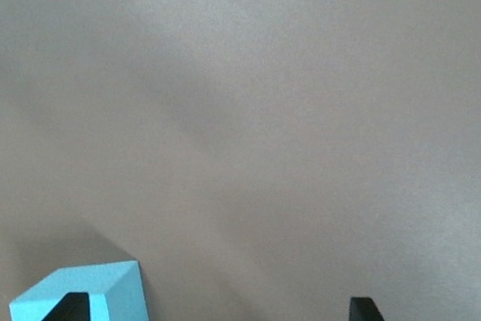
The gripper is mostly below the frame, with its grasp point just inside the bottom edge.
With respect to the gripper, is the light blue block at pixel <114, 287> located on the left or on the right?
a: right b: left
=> b
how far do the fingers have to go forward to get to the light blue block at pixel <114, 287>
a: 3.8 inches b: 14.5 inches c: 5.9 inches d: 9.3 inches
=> a
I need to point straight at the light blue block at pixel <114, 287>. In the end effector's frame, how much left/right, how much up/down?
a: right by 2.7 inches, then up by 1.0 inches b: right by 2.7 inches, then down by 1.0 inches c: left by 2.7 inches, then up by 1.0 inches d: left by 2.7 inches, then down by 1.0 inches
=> d
